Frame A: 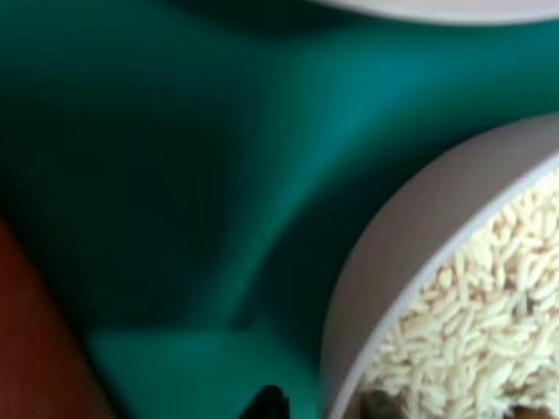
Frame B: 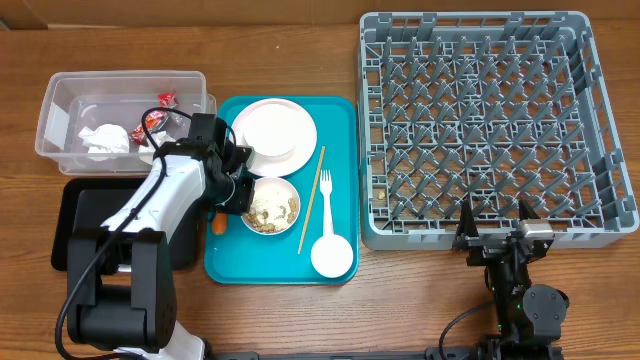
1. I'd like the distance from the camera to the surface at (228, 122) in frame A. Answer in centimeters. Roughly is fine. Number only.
10
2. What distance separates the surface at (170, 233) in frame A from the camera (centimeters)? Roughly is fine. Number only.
10
